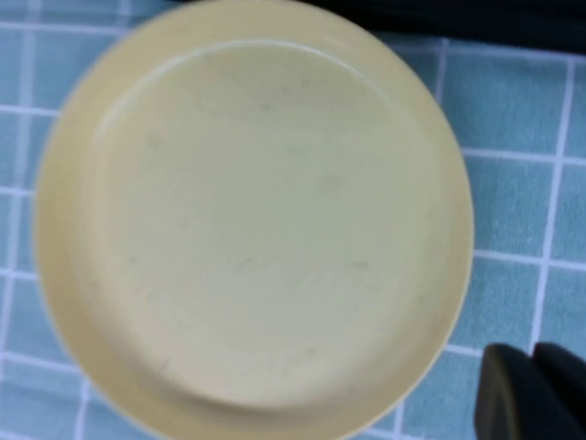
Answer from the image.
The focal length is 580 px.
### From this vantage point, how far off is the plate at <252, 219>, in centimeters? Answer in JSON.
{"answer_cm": 26.7}

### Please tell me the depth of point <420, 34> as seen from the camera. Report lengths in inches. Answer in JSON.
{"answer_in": 9.9}

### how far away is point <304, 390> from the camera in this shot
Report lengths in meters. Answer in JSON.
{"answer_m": 0.261}

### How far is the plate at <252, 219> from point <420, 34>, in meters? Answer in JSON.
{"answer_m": 0.109}

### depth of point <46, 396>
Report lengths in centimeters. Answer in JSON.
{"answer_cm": 29.1}

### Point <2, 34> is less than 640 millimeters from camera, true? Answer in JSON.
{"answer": true}

